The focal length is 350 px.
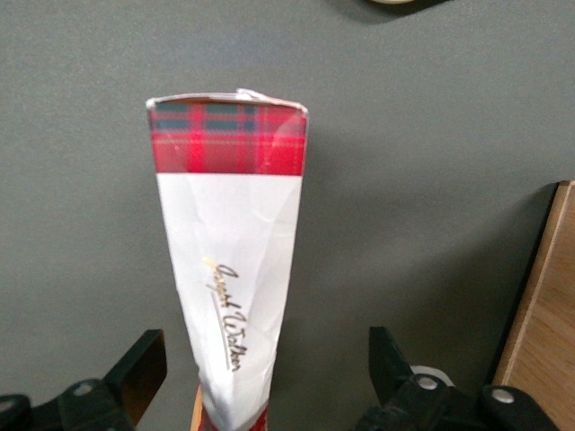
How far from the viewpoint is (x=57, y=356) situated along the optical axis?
20.4 cm

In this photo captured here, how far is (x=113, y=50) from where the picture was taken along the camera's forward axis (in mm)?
170

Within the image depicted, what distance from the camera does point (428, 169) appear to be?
195 millimetres

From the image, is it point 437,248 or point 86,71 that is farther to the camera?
point 437,248

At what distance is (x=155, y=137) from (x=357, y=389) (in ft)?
0.667

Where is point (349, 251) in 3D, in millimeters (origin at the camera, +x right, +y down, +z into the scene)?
(35, 18, 202)

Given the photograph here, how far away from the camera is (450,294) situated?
0.697 ft

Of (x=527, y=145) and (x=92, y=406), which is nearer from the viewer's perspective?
(x=92, y=406)

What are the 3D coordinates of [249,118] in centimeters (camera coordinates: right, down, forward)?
(-1.0, -2.4, 8.3)

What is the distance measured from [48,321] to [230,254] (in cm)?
17.2

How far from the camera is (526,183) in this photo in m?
0.201

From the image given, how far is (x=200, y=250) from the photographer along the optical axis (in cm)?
9.0

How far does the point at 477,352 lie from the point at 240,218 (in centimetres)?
20.8

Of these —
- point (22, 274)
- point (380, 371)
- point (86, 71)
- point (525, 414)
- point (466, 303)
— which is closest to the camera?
point (525, 414)

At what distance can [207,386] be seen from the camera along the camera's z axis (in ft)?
0.336

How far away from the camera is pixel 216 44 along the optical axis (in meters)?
0.173

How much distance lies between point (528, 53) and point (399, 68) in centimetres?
7.1

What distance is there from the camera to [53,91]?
0.172 metres

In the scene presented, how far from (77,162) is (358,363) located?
199 mm

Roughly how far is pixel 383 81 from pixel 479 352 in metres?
0.179

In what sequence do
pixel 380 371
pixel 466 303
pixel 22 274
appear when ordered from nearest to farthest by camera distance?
pixel 380 371, pixel 22 274, pixel 466 303

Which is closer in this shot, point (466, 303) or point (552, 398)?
point (552, 398)

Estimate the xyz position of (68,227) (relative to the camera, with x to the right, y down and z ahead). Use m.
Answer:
(-0.120, 0.004, 0.188)
